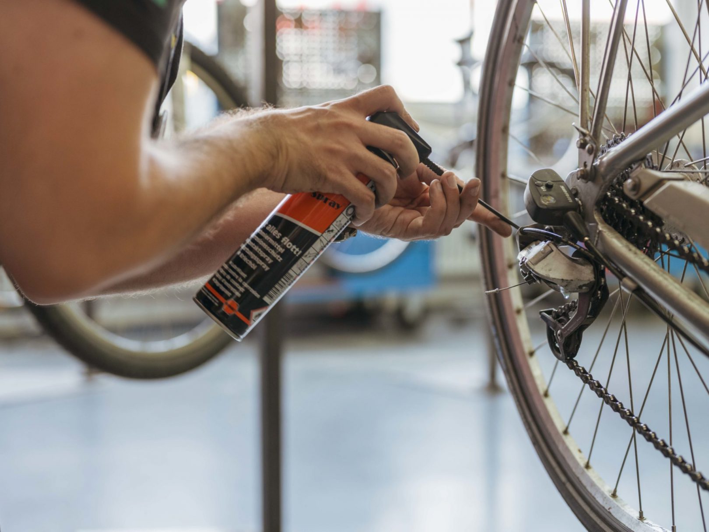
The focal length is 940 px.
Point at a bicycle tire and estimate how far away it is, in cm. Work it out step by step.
Location: (128, 349)
Endpoints: (116, 375), (224, 71)
Size in the image = sqrt((224 - 116)^2 + (375 - 71)^2) = 323 px
Real size: about 55.3 cm
Depth = focal length * real size / size in the image = 940 * 55.3 / 323 = 160.9 cm
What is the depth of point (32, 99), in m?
0.825
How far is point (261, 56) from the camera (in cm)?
146.9
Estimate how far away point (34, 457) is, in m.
1.893
